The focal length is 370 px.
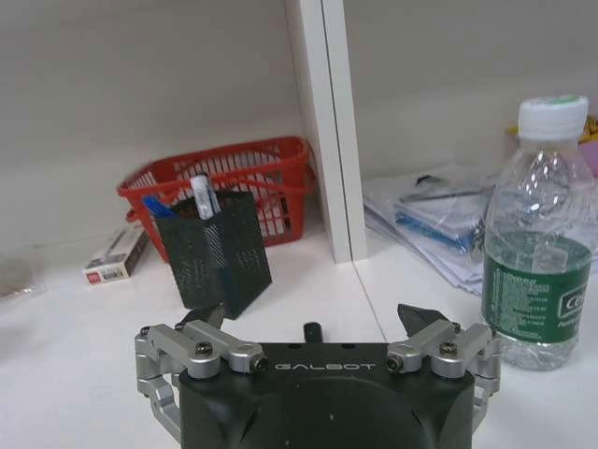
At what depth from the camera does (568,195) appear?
0.20m

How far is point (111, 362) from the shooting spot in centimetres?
33.4

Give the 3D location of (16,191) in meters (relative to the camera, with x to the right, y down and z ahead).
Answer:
(-0.464, -0.061, 0.607)

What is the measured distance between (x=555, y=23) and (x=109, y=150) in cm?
72.3

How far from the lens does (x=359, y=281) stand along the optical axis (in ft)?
1.27

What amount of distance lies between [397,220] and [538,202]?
0.790ft

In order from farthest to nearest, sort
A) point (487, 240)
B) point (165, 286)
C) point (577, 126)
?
point (165, 286)
point (487, 240)
point (577, 126)

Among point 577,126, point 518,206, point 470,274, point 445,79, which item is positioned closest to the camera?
point 577,126

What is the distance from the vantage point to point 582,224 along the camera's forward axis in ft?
0.68

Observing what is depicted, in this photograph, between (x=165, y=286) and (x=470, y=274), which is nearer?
(x=470, y=274)

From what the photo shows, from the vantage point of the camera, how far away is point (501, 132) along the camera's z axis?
61.8 centimetres

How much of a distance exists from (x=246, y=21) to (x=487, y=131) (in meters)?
0.43

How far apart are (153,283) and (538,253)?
1.329 ft

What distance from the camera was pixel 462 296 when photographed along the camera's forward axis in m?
0.34

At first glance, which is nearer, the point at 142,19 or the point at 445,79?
the point at 142,19

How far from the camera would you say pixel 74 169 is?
598 mm

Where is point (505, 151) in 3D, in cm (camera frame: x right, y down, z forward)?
(36.9, -13.3, 63.0)

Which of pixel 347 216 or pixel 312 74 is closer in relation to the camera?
pixel 312 74

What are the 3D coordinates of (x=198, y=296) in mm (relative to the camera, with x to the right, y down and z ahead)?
(-97, 71, 372)

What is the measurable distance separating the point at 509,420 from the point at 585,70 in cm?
61.8

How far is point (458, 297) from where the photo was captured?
13.18 inches

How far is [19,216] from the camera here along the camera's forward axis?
0.62 m

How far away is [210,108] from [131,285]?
0.29 meters
